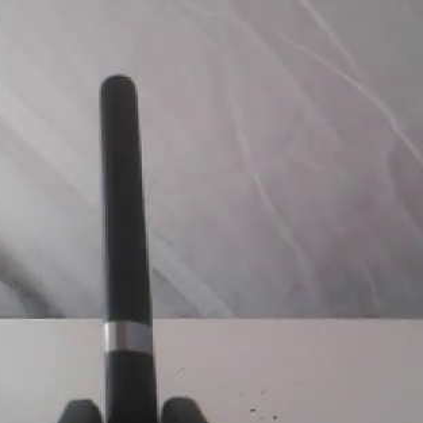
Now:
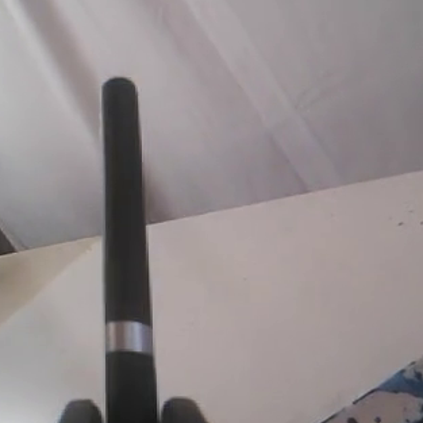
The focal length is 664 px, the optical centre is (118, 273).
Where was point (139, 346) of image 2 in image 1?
moved
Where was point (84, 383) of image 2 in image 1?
out of view
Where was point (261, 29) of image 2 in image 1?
[76, 131]
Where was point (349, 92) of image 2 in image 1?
[180, 196]
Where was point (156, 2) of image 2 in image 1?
out of view
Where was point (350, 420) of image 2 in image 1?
out of view
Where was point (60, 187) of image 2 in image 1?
out of view
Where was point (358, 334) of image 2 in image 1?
out of view
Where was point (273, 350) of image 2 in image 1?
out of view
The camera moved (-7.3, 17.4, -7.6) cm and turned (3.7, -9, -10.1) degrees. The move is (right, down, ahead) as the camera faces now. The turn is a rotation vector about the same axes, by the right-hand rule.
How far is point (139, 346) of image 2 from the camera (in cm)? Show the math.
In image 1: it moved, so can't triangulate
Depth by eye ≈ 11.5 cm
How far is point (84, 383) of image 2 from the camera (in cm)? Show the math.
In image 1: out of view, so can't triangulate
Depth by eye ≈ 62.7 cm
